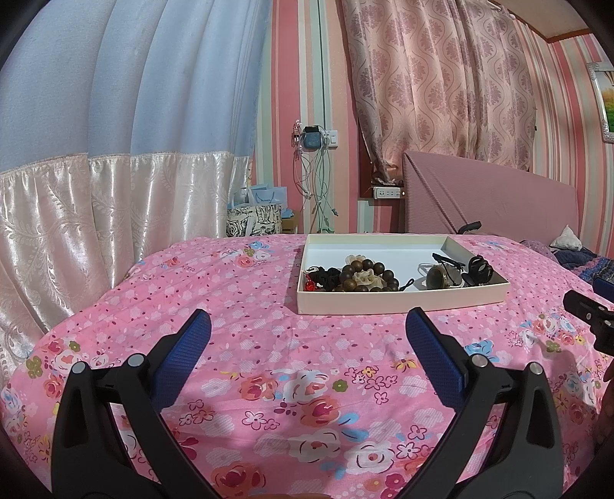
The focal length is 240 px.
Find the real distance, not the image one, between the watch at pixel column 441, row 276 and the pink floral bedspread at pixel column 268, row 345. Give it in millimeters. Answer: ~251 mm
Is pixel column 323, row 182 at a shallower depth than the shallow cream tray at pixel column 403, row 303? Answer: Nope
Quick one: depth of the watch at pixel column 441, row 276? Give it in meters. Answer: Close to 0.301 m.
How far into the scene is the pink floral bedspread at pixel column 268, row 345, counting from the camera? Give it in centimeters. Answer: Its depth is about 23.5 cm.
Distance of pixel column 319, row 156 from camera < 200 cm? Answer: Yep
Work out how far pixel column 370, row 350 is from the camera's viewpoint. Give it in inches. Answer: 8.8 in, roughly.
